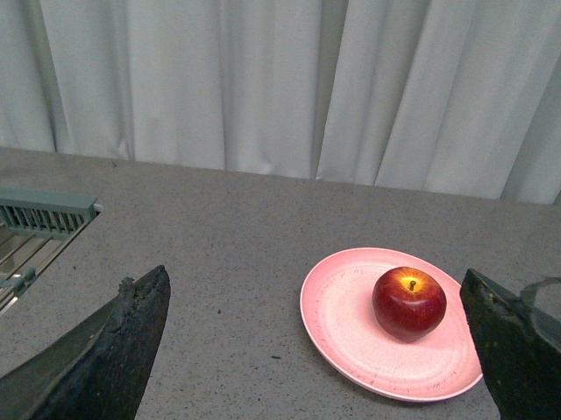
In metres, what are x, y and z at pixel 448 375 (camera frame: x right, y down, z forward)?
(0.185, 0.176, 0.380)

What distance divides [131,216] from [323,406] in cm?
44.3

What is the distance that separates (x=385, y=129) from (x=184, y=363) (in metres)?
0.55

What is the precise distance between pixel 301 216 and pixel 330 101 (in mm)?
232

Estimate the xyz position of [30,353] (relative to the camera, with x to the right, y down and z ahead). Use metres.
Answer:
(-0.278, 0.154, 0.385)

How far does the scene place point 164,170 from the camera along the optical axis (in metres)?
0.76

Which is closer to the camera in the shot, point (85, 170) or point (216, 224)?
point (216, 224)

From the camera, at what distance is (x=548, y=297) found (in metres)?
0.51

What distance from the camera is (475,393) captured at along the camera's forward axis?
373 mm

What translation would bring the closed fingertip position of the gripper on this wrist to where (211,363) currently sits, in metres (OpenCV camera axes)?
(-0.086, 0.145, 0.282)

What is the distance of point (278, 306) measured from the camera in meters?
0.46

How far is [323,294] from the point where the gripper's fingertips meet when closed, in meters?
0.38

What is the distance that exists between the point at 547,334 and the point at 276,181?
0.68 meters

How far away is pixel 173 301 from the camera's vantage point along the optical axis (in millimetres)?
455

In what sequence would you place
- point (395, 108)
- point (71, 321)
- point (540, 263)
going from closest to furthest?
point (71, 321) < point (540, 263) < point (395, 108)

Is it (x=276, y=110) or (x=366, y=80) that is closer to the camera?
(x=366, y=80)

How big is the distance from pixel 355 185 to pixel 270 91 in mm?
262

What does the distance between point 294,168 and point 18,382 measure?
2.325ft

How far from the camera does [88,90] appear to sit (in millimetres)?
714

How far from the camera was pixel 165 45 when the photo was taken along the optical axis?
646mm

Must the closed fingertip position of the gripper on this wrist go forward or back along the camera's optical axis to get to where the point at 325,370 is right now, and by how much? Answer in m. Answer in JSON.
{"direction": "forward", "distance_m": 0.282}

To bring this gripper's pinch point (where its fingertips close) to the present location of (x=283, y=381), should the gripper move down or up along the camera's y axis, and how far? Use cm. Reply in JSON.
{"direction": "down", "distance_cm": 15.9}

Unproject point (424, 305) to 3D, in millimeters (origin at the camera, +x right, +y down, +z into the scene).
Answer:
(158, 98, 379)

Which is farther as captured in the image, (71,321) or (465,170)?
(465,170)

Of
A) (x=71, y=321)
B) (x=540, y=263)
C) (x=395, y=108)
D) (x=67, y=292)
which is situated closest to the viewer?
(x=71, y=321)

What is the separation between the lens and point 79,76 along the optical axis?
27.41 inches

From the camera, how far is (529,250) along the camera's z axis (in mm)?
597
